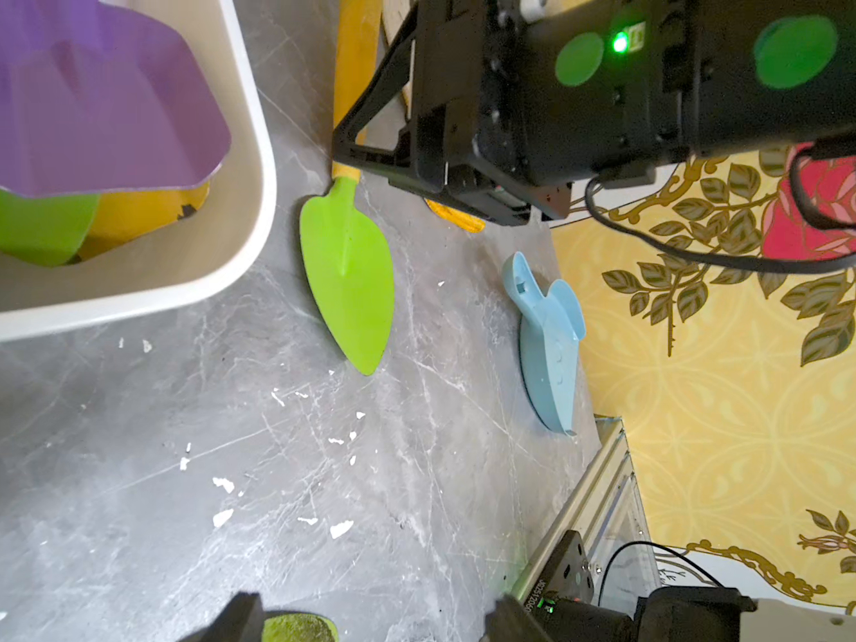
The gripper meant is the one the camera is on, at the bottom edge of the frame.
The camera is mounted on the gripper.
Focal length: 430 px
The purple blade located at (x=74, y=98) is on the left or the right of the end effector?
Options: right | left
left
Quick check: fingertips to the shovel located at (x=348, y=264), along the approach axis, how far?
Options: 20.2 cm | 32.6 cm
20.2 cm
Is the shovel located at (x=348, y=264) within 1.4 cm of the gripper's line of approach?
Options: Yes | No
No
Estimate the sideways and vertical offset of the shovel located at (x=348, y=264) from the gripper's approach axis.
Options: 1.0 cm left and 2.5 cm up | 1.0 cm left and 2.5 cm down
1.0 cm left and 2.5 cm up
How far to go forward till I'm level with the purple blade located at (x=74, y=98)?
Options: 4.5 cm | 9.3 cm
9.3 cm
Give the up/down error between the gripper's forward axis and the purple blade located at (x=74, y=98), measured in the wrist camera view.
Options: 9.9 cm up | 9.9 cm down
9.9 cm up
